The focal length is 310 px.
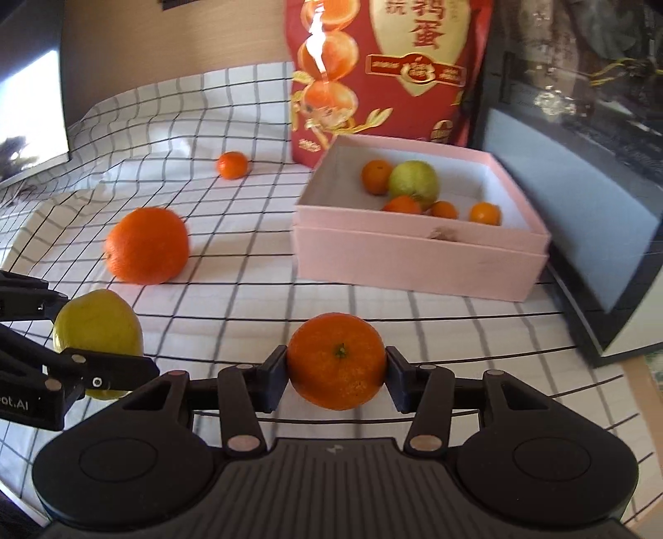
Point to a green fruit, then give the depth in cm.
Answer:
(413,180), 29.3 cm

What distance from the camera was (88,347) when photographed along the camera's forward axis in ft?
0.34

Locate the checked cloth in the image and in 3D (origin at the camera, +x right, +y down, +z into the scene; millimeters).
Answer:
(232, 290), at (-82, 9, 243)

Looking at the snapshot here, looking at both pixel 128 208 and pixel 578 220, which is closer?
pixel 578 220

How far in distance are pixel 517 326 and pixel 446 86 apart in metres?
0.28

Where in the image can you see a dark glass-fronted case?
[580,174]

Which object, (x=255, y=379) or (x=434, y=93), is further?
(x=434, y=93)

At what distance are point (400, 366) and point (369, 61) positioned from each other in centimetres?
34.9

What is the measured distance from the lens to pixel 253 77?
0.40 metres

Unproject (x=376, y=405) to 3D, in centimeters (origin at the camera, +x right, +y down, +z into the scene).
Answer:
(2.5, 7.4, 17.0)

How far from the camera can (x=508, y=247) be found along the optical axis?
201mm

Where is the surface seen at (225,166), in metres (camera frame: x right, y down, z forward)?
(-0.152, -0.158, 0.395)

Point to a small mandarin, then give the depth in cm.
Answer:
(233, 165), 39.5 cm

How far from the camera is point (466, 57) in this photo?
10.78 inches

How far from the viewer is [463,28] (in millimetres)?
251

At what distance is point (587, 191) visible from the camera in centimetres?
17.8

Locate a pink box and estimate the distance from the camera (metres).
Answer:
(419, 265), 0.224 metres

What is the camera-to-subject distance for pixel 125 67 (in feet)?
1.18

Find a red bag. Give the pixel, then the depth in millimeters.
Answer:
(390,71), 302 millimeters

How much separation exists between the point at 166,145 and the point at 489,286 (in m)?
0.48

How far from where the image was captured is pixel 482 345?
201 millimetres

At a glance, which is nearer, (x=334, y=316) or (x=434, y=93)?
(x=334, y=316)

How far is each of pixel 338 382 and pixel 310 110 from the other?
1.227ft
